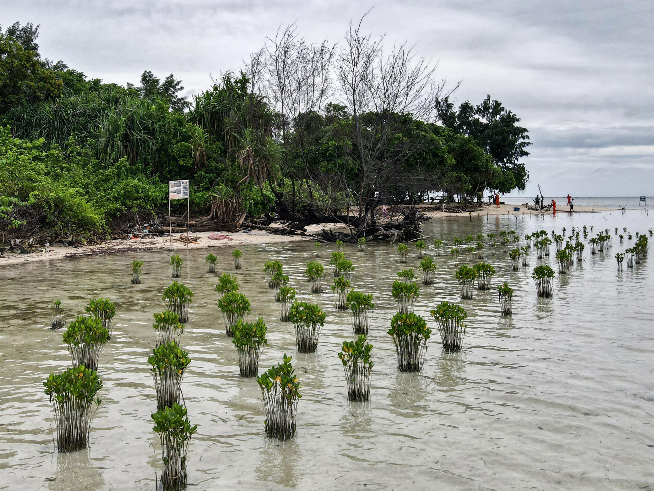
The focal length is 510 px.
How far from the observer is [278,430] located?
4.71m

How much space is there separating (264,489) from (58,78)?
29504 millimetres

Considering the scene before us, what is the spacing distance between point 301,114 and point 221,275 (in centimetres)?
1381

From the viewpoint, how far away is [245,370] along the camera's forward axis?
622cm

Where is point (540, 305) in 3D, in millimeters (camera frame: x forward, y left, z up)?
(10659, -4376, -1225)

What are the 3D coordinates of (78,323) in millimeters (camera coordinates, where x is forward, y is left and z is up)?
(6186, 3060, -962)

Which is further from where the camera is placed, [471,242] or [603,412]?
[471,242]

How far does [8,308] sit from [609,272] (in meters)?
15.4

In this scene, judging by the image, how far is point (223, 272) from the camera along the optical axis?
14.8m

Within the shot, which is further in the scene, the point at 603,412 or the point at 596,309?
the point at 596,309

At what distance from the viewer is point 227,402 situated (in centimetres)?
549

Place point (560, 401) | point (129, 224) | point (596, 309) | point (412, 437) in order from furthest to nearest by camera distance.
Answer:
point (129, 224)
point (596, 309)
point (560, 401)
point (412, 437)

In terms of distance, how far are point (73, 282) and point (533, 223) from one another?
40089mm

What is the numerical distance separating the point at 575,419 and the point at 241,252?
37.4 feet

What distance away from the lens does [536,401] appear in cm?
564

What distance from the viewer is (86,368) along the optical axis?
5.32m

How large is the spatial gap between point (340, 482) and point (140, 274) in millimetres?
10970

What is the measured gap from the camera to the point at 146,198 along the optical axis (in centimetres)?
2360

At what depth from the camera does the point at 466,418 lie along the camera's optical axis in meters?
5.18

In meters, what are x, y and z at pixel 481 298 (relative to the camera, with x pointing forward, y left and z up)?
(11.37, -3.40, -1.16)

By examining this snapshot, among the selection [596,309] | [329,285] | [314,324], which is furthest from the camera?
[329,285]

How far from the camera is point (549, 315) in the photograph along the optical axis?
31.9ft
